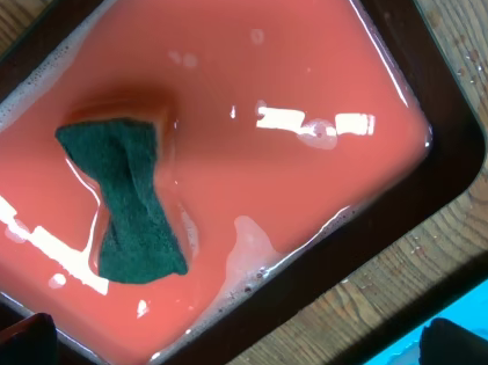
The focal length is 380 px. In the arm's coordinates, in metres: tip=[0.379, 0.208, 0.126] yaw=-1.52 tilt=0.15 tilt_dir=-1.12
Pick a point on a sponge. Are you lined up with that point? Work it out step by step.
Sponge: at (108, 146)
Where the gripper would land: (207, 175)
Error right in the image ≈ -0.046 m
Error up in the image ≈ 0.024 m
Image right, in the arm's axes = (cos(yaw), sin(yaw)) = (cos(-1.52), sin(-1.52)) = (0.051, -0.999)
Image up, in the arm's axes = (-sin(yaw), cos(yaw)) = (0.999, 0.051)
Move = error right * image right + error up * image up = -0.046 * (0.051, -0.999) + 0.024 * (0.999, 0.051) = (0.022, 0.047) m
Goal = tip + move = (0.379, 0.208) + (0.022, 0.047) = (0.401, 0.255) m
Length of the move = sqrt(0.022^2 + 0.047^2) = 0.052 m
Lined up (within 0.02 m)? 0.052 >= 0.02, so no
